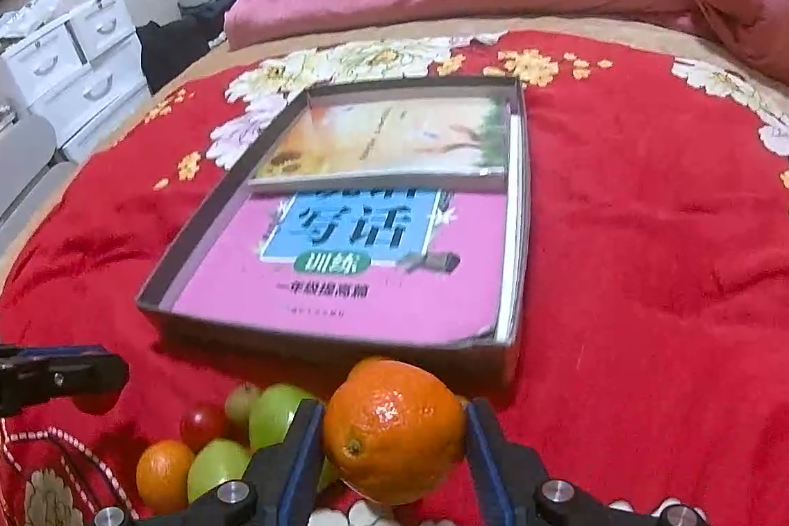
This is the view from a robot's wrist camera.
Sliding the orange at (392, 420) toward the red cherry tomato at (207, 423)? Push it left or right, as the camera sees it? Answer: Left.
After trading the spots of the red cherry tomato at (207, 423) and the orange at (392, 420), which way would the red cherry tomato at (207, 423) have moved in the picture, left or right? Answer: Right.
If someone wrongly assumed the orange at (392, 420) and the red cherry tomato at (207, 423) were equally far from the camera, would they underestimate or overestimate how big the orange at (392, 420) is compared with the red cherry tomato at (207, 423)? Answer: Overestimate.
